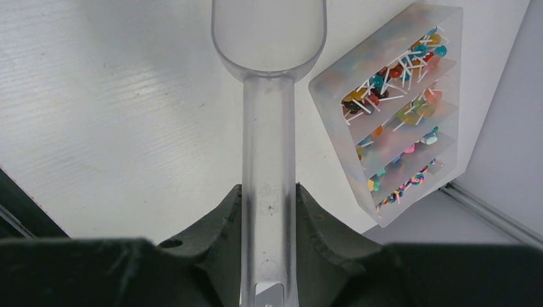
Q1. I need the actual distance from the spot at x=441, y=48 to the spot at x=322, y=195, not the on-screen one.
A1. Roughly 9.8 in.

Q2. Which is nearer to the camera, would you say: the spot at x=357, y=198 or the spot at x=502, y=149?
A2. The spot at x=357, y=198.

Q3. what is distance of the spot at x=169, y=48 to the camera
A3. Roughly 9.1 in.

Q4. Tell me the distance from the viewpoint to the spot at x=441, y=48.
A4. Roughly 12.9 in.

